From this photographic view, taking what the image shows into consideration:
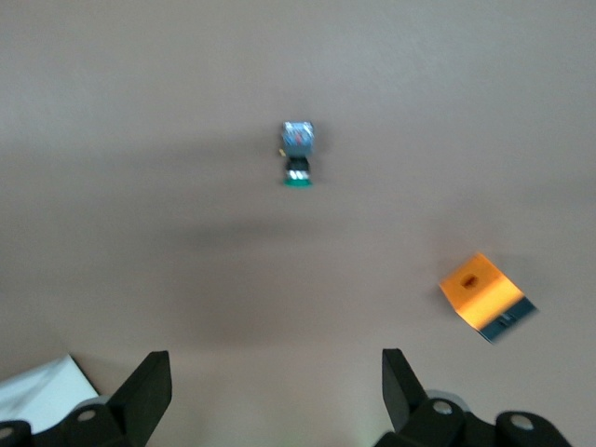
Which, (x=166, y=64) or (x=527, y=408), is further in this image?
(x=527, y=408)

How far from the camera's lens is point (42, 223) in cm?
50.8

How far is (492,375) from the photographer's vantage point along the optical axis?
0.554m

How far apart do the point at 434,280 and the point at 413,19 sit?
0.332 meters

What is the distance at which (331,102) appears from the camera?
434 mm

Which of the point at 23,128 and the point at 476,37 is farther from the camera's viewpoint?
the point at 23,128

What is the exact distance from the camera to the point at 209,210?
0.488m

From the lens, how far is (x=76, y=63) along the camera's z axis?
434 mm

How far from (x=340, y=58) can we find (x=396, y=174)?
0.511ft

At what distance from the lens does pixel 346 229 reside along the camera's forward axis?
1.597ft

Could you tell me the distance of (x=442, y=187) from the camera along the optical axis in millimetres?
461

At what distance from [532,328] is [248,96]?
514 millimetres

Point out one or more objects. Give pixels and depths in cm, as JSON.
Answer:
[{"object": "orange block", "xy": [484, 298], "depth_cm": 43.0}, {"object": "button", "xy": [298, 154], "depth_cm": 43.7}]

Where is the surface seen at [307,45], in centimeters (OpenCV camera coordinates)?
(0.9, -20.8, 41.4)

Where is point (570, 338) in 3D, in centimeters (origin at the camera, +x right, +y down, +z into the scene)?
(39.7, 16.7, 52.5)

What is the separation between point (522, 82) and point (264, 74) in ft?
0.988

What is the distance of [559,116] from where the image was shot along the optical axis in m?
0.425

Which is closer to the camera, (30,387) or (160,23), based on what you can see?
(160,23)
